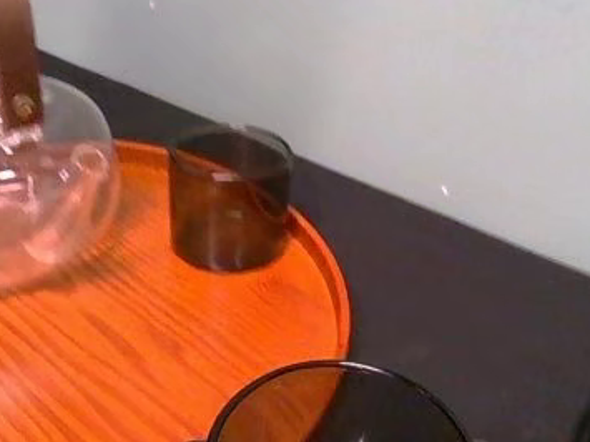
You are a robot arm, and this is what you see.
- Where along the depth axis is point (195, 246), counting from the camera, in cm?
- 35.7 centimeters
- Is point (512, 27) more than 20 centimeters from where the picture was taken? Return a boolean.
- true
- How far do you reckon point (173, 434) is from point (195, 246), in cm?
- 12.3 centimeters
- Is point (484, 328) in excess of 20 centimeters from the lens? Return a boolean.
- true
- For this image, is point (173, 434) less than 40 centimeters away from the camera? Return a boolean.
- true
- Roughly how far is point (501, 145) from point (484, 328) in the actual scene, in cm?
- 13.5 centimeters
- Compare the depth of point (12, 80) and point (501, 145). Which is farther?
- point (501, 145)
